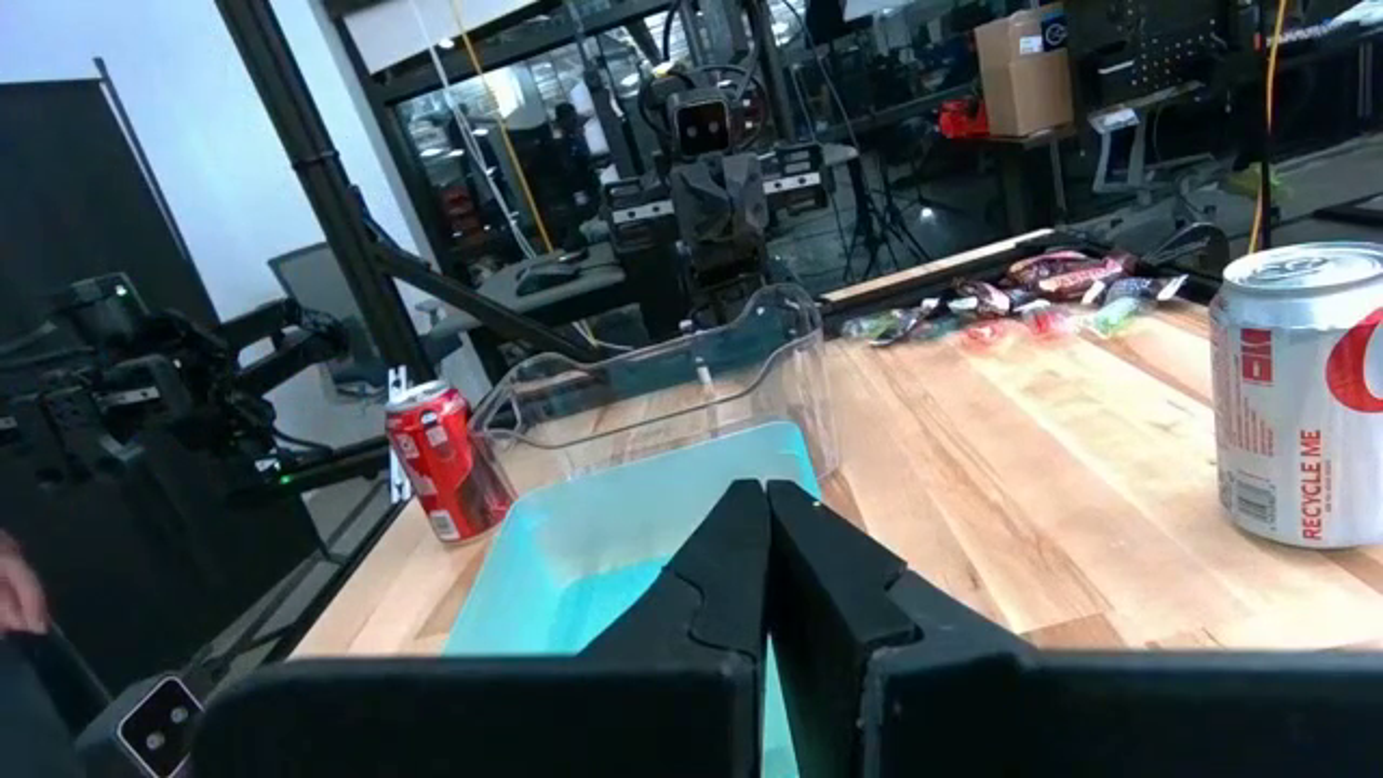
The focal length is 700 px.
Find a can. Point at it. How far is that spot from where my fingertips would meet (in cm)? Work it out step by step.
Where the fingertips would meet: at (774, 508), depth ≈ 10.9 cm
Can: at (1299, 301), depth ≈ 26.8 cm
Ahead = object depth - fingertip depth = 26.8 - 10.9 = 15.9 cm
Right of the fingertips ≈ 21.9 cm
Down from the fingertips ≈ -5.2 cm
Straight-line distance = √(ahead² + right² + down²) = √(15.9² + 21.9² + (-5.2)²) = 27.6 cm
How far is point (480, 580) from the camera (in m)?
0.380
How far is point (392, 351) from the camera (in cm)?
74.9
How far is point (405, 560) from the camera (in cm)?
56.4
